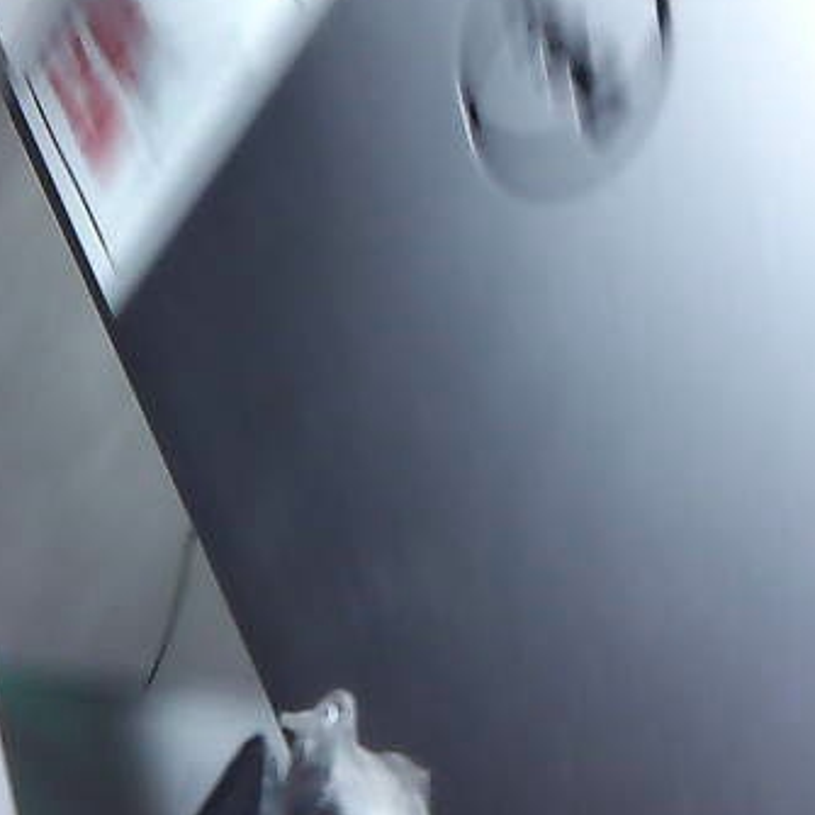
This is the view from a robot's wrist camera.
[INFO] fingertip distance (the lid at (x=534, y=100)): 12.3 cm.
